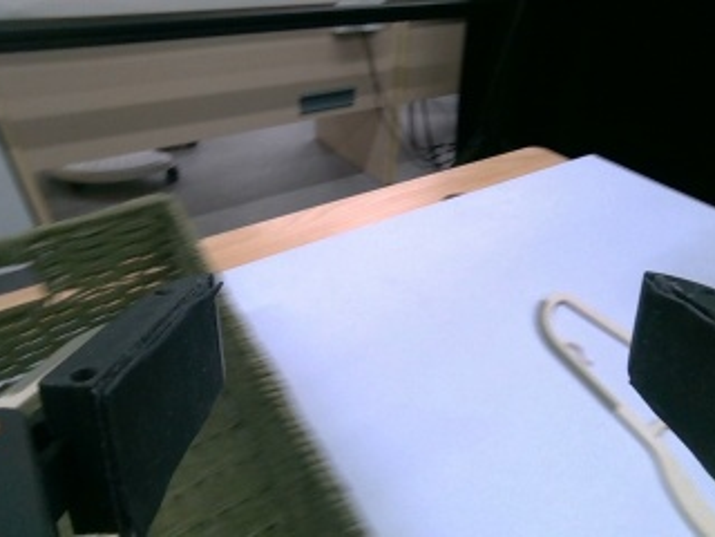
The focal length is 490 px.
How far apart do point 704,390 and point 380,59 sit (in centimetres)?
171.7

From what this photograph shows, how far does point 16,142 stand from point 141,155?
1.982 ft

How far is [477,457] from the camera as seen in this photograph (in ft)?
1.026

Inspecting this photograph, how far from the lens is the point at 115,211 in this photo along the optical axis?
1.052ft

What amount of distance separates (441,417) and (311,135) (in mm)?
2102

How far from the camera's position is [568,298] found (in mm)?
441

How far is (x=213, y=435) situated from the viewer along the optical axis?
320mm

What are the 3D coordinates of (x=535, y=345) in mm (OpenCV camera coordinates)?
(147, 64, 395)

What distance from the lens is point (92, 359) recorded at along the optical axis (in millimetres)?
67

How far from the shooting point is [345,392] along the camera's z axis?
1.161 ft

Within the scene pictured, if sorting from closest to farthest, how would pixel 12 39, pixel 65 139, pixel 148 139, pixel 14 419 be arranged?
1. pixel 14 419
2. pixel 12 39
3. pixel 65 139
4. pixel 148 139

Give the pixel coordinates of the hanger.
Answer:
(611, 397)

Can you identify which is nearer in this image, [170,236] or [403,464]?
[403,464]

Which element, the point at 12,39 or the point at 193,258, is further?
the point at 12,39

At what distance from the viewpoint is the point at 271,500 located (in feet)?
0.942

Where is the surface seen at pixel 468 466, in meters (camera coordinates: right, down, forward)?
(0.071, 0.127, 0.308)

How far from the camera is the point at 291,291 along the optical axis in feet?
1.459

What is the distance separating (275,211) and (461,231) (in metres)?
1.273
